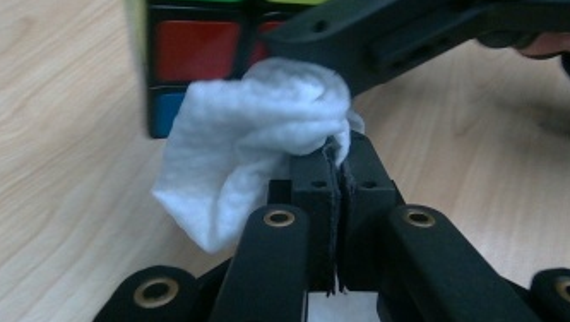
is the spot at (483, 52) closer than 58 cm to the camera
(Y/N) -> Y
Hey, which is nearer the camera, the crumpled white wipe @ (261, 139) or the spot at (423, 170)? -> I'd say the crumpled white wipe @ (261, 139).
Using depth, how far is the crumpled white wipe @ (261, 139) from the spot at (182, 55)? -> About 2.3 cm, straight-line.
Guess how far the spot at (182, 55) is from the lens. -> Close to 7.1 cm.
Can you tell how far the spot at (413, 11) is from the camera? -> It's roughly 6.8 cm from the lens.
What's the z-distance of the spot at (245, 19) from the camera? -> That's 6.8 cm.
